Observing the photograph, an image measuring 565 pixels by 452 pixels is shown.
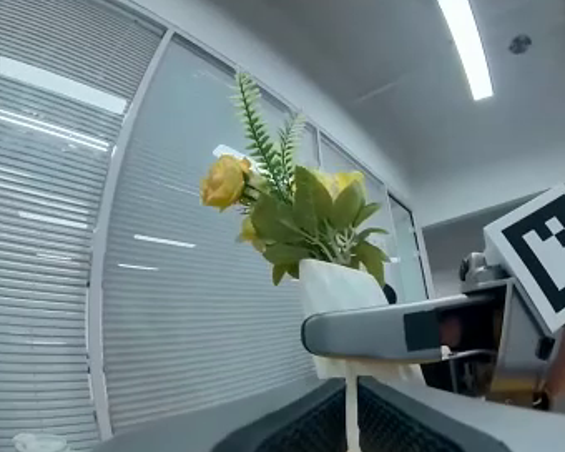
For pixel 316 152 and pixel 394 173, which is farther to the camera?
pixel 394 173

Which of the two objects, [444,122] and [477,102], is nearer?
[477,102]

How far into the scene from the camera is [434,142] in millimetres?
3118

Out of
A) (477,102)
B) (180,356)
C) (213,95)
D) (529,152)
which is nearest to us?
(180,356)

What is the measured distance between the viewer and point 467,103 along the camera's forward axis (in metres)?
2.620

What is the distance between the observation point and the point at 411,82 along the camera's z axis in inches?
99.60

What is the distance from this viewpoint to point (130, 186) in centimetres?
80.2

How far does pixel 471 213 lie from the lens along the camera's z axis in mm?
2577

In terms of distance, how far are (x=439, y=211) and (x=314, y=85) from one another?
7.346 feet

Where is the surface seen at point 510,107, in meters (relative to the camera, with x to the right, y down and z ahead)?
(2.972, -1.756, 2.367)

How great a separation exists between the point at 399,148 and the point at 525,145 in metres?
1.779

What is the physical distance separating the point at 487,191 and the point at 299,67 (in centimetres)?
262.0

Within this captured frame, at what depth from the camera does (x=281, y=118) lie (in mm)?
1523

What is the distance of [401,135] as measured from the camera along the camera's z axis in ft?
11.127

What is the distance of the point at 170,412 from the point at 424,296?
2765mm

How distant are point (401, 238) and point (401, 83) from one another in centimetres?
187.3

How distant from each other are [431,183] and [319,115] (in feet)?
6.966

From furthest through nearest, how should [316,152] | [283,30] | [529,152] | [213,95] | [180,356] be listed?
1. [529,152]
2. [283,30]
3. [316,152]
4. [213,95]
5. [180,356]

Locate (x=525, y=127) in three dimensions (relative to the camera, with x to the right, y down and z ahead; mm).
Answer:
(3054, -1424, 2204)

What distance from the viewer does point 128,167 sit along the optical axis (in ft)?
2.673

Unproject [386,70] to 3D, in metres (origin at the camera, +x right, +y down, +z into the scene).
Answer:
(1.075, -1.798, 2.450)

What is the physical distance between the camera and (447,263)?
14.832 feet

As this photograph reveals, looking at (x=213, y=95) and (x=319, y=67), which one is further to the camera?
(x=319, y=67)
